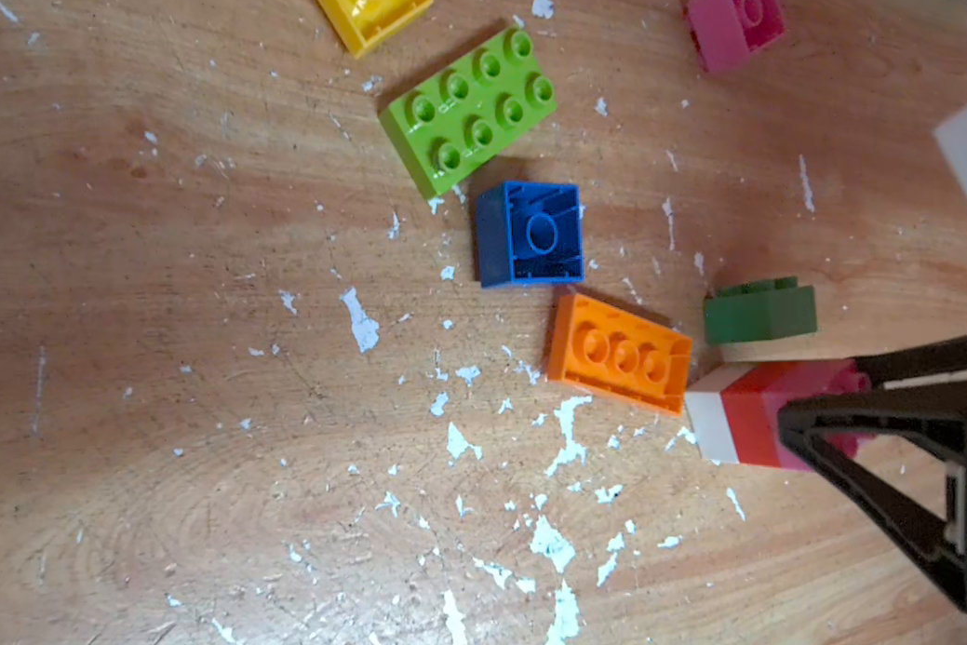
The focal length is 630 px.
- width of the orange brick at (616, 354) in scene: 3.1 centimetres
- range to the orange brick at (616, 354): 24.3 centimetres
